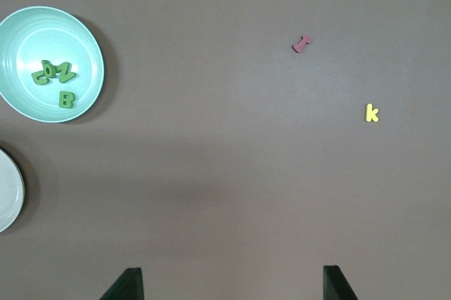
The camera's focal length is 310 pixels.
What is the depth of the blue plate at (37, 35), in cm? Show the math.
Physical size ≈ 19.7 cm
Edges: (52, 8), (52, 121)
Size in pixels = 121 − 8 = 113 px
Distance = focal length × physical size ÷ size in pixels = 310 × 19.7 ÷ 113 = 54.0 cm
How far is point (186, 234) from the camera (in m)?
0.617
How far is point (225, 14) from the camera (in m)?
0.552
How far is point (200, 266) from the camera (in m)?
0.629
